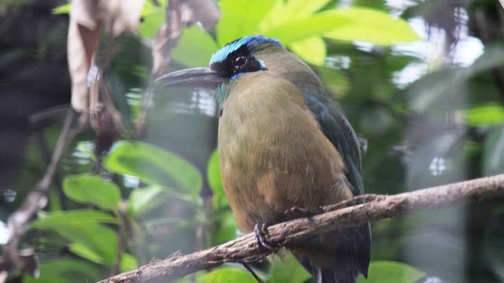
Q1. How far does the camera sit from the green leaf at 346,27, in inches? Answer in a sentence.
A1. The camera is separated from the green leaf at 346,27 by 25.8 in.

